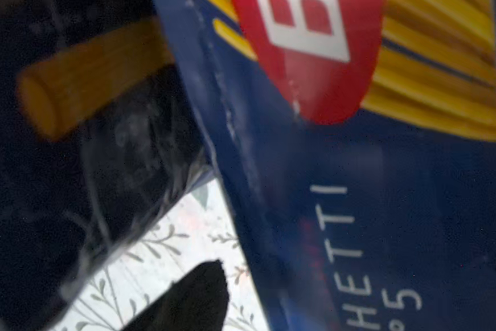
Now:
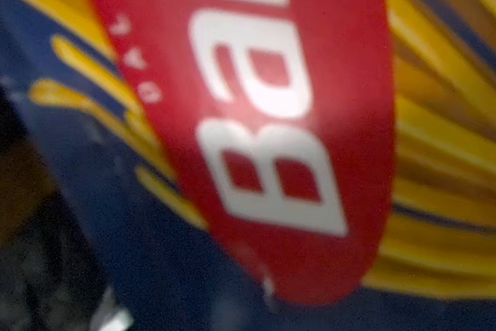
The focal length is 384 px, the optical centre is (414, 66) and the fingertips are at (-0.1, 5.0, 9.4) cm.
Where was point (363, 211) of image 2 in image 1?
[361, 42]
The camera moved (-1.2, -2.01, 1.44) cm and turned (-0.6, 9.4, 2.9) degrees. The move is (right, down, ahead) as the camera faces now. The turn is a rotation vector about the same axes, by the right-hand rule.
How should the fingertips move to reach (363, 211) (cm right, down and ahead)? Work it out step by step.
In image 1: (361, 42)
Lens distortion: small
Corrected for the turn = (361, 42) rotated by (0.6, -9.4, -2.9) degrees = (293, 41)
Parallax in y = 41 - 211 = -170 px
Pixels from centre = 41 - 66 = -25 px
Depth = (focal length · move down - pixels from centre · move ahead) / parallax = (384 · (-2.01) - (-25) · 1.44) / (-170) = (-771.84 - (-36)) / (-170) = -735.84 / (-170) = 4.3 cm
Right of the camera = (x - centre x) · depth / focal length = (363 - 414) · 4.3 / 384 = -0.6 cm
Down from the camera = (y - centre y) · depth / focal length = (211 - 66) · 4.3 / 384 = 1.6 cm
From the fingertips = (right, down, depth) - fingertips = (-0.6, 1.6, 4.3) - (-0.1, 5.0, 9.4) = (-0.5, -3.4, -5.1) cm
Would closing now pinch that exact spot? no
